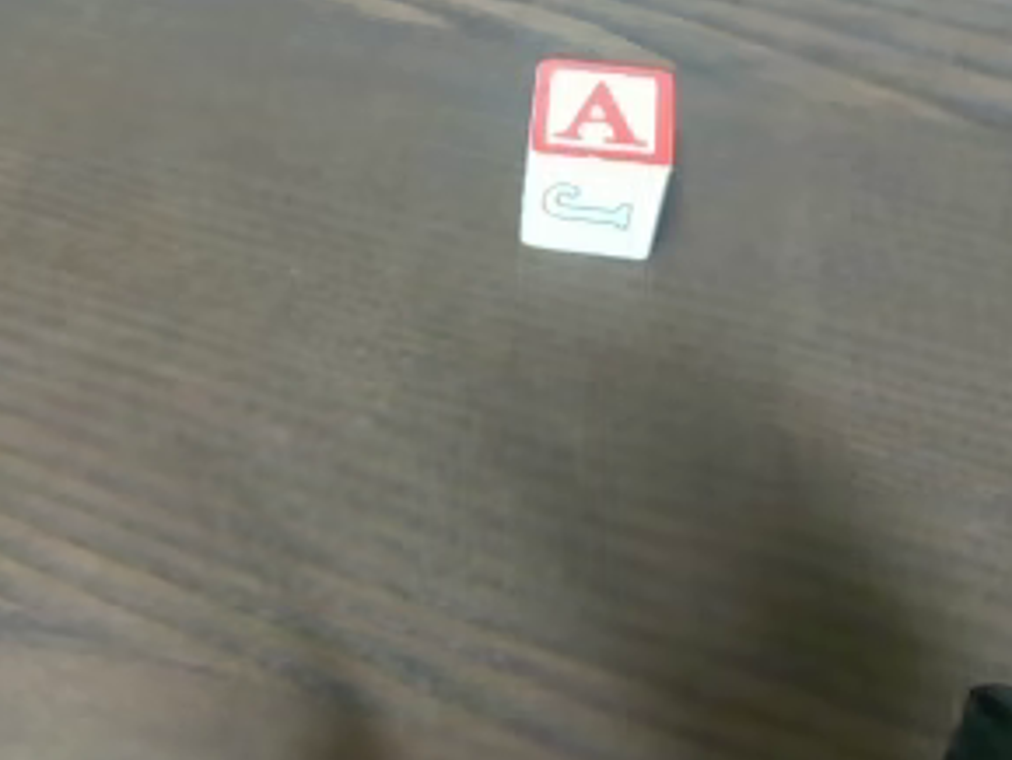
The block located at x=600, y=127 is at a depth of two hundred forty millimetres.
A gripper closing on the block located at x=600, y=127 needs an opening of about twenty-nine millimetres.
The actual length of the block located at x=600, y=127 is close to forty-one millimetres.
